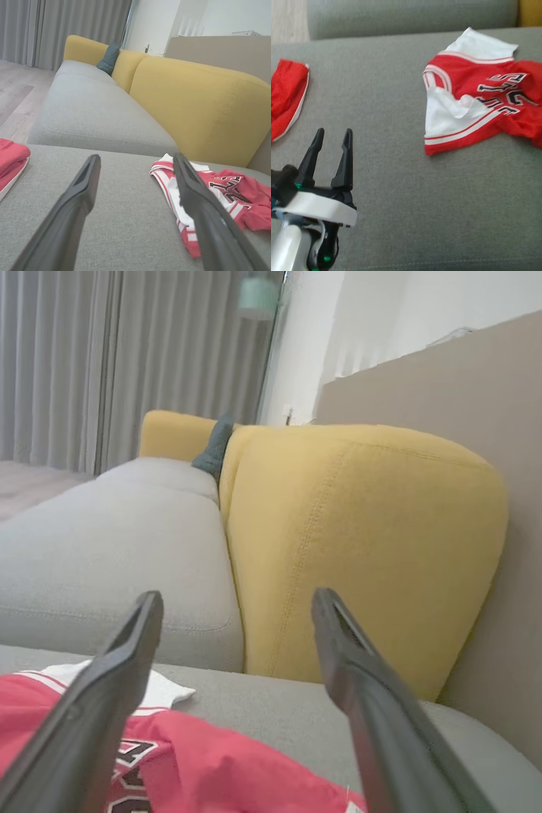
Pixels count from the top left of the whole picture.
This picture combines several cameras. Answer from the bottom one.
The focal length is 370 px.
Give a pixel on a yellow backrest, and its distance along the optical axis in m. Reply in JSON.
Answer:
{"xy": [360, 526], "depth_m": 0.488}

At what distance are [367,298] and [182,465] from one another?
4.421ft

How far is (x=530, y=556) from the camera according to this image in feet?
1.76

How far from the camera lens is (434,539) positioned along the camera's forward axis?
505 millimetres

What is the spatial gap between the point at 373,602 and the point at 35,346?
3830 millimetres

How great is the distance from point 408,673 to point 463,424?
18.42 inches

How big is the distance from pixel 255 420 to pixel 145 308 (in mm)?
1313

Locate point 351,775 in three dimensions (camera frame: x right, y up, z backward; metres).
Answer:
(0.068, -0.198, -0.305)

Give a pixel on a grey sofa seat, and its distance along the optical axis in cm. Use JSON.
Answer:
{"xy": [88, 563], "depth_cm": 62.8}

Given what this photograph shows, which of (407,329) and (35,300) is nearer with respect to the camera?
(407,329)

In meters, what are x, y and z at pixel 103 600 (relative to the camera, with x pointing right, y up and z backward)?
(-0.263, -0.090, -0.553)

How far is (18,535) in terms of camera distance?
0.68m

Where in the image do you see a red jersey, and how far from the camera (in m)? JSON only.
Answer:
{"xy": [202, 775], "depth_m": 0.213}

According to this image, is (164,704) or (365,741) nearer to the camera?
(365,741)

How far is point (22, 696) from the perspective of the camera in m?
0.27

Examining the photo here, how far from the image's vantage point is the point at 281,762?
0.26m

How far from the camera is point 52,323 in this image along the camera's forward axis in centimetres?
309.0

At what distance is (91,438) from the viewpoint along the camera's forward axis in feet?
11.05

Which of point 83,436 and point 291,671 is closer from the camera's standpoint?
point 291,671

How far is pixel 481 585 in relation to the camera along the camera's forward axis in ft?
1.77
